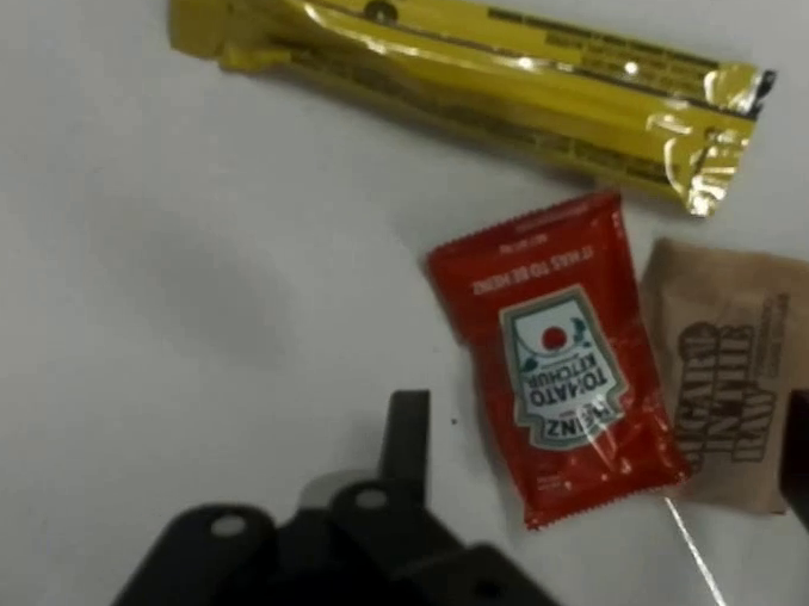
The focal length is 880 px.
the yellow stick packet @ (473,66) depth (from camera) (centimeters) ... 14.9
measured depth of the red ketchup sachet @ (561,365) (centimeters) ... 17.4
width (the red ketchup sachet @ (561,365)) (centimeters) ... 3.6
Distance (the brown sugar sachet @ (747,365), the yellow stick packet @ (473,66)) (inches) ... 3.5
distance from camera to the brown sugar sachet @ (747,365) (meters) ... 0.188
